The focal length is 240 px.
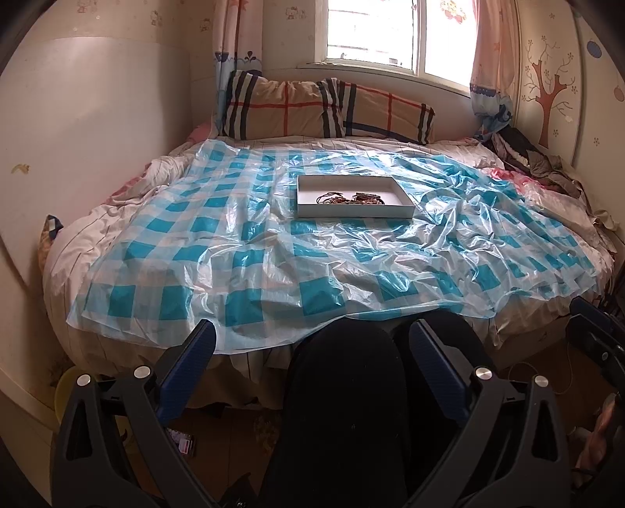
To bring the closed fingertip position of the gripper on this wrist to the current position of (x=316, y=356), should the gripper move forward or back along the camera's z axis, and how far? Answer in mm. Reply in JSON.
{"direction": "forward", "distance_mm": 110}

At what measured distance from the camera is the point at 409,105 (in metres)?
1.109

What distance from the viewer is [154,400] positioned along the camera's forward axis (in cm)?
6.0

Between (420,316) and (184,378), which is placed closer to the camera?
(184,378)

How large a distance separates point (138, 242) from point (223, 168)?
1.681ft

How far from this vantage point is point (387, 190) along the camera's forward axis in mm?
683

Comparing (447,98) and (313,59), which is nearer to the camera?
(313,59)

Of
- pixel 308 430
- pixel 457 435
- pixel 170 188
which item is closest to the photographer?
pixel 457 435

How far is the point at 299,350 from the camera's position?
271mm

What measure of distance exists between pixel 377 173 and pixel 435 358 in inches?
32.25

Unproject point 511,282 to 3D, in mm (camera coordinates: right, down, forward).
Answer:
(371, 51, 328)

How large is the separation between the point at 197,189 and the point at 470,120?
5.602ft

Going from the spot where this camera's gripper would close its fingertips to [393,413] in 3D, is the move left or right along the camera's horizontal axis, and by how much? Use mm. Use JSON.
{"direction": "right", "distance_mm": 79}

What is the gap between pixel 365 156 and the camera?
972mm

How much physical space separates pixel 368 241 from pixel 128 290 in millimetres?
461

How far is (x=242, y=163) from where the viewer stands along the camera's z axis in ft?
2.803

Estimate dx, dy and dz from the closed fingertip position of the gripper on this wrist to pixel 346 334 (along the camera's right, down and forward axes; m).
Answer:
(0.042, 0.057, 0.136)

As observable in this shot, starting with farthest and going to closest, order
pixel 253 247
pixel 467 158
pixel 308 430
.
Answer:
pixel 467 158 → pixel 253 247 → pixel 308 430

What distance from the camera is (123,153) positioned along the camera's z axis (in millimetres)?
661

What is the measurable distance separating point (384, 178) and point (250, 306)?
21.96 inches

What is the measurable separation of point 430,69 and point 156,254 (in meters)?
1.828

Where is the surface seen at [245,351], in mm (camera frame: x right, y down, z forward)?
(-84, 122, 283)

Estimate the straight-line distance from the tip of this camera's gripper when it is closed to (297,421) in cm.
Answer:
13.2

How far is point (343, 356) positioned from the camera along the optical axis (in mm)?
240

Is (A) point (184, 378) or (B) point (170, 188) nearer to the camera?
(A) point (184, 378)

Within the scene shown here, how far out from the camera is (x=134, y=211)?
1.685ft

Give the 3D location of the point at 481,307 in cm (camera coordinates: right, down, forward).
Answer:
(29.0, 8.9, 32.9)
